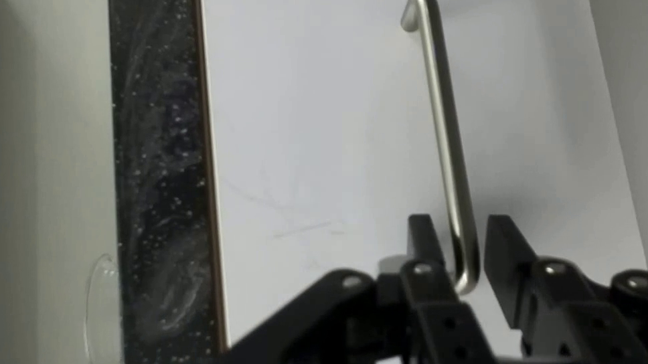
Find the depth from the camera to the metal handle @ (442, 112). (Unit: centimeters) 15.0 centimeters.
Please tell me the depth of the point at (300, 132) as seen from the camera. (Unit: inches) 7.0 inches.
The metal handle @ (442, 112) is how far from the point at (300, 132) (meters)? 0.053 meters.
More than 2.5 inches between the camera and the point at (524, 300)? Yes.
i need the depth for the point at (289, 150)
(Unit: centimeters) 17.7 centimeters.
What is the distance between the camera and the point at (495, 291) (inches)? 5.9 inches.
